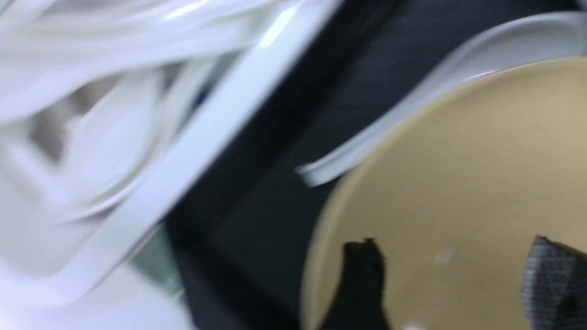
measured depth of the surface at (215, 178) - 24.7 cm
sensor-to-surface at (113, 35) distance - 22.4 cm
the surface at (68, 118) distance from the surface at (215, 178) - 9.1 cm
